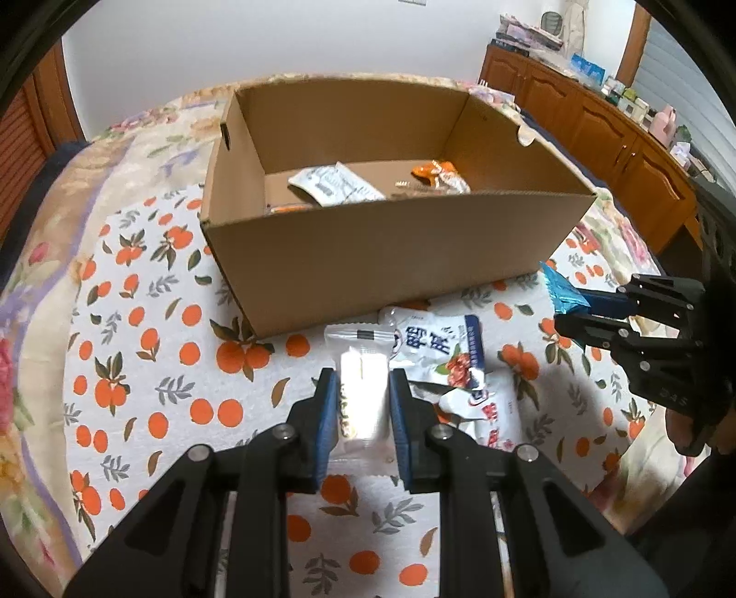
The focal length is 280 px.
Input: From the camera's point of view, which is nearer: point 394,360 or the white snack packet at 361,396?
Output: the white snack packet at 361,396
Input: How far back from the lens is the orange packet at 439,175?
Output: 33.0 cm
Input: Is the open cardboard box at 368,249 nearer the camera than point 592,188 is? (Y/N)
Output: Y
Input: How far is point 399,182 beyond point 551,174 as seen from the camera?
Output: 11.5 cm
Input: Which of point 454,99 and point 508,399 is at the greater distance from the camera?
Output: point 454,99
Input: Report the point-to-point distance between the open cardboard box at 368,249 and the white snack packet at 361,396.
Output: 8.0 cm
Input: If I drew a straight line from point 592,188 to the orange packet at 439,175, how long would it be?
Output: 54.4 cm
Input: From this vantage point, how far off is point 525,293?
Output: 26.9 cm
